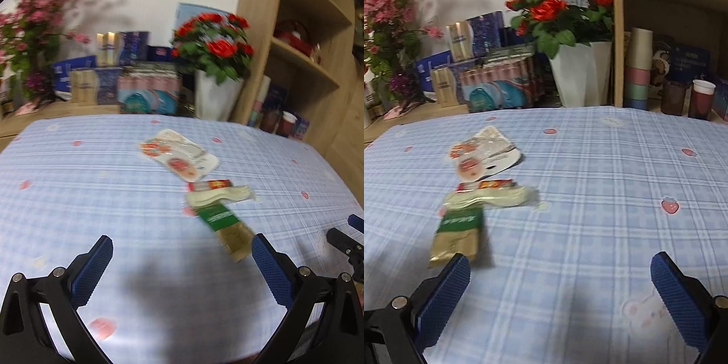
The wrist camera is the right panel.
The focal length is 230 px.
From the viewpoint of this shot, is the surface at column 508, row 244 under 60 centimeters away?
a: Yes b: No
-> a
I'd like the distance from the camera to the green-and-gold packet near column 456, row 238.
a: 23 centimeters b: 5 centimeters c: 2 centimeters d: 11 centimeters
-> a
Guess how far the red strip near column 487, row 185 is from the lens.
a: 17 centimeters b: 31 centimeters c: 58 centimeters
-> b
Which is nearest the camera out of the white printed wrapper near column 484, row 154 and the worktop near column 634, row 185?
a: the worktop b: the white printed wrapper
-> a
